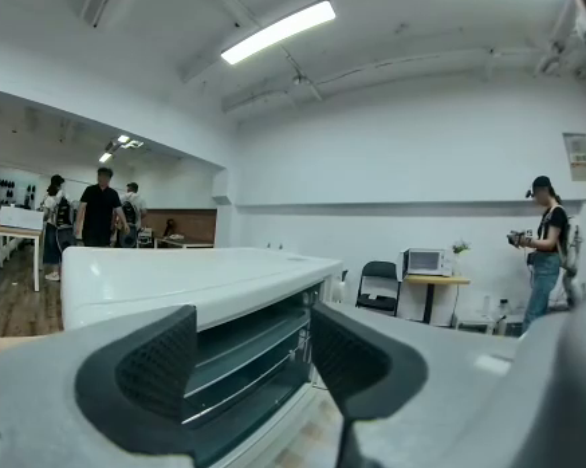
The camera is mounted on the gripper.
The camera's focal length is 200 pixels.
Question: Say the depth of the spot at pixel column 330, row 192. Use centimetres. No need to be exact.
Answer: 266 centimetres

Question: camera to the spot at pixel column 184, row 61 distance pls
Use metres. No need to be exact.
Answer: 2.00 metres

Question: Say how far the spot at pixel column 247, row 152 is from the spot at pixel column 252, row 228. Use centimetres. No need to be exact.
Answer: 138 centimetres

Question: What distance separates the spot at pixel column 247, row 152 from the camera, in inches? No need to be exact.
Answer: 131 inches

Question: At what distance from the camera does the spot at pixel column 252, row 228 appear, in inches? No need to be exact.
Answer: 133 inches

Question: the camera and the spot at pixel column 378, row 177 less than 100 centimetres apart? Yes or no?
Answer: No

